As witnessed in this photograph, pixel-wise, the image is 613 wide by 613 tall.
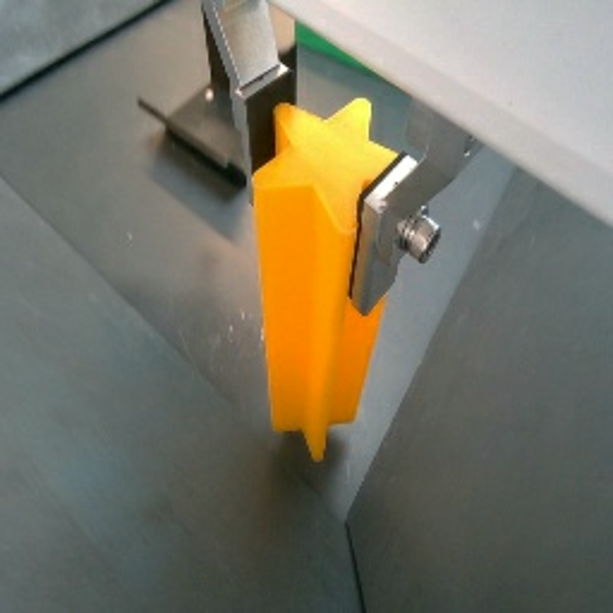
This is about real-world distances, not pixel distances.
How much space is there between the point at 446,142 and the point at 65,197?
1.242 feet

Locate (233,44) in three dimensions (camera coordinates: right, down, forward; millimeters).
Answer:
(-22, -66, 124)

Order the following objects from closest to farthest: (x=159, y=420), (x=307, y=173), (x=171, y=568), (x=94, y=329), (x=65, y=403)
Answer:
(x=307, y=173) → (x=171, y=568) → (x=65, y=403) → (x=159, y=420) → (x=94, y=329)

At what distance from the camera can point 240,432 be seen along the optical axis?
9.48 inches

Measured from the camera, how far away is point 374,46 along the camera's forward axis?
0.08 meters

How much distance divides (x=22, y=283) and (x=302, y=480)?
20.8cm

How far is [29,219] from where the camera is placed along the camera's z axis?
1.043 ft

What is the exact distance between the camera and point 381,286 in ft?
0.42

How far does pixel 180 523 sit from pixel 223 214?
23.1cm

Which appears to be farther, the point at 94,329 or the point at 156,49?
the point at 156,49

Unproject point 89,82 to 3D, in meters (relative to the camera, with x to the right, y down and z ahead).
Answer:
(-0.252, -0.202, 0.445)

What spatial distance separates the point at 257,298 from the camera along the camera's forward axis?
311mm

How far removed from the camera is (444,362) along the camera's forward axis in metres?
0.26

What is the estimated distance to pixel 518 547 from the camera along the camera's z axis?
6.05 inches

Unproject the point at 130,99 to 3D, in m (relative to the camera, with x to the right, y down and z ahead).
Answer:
(-0.197, -0.181, 0.432)

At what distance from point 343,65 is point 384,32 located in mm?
439

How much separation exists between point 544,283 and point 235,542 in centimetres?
22.4

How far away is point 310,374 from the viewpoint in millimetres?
185

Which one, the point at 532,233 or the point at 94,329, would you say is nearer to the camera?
the point at 94,329

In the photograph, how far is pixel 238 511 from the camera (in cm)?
19.0

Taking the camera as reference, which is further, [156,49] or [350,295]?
[156,49]

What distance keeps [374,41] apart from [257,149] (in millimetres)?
73

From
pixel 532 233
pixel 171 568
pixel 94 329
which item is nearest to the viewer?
pixel 171 568
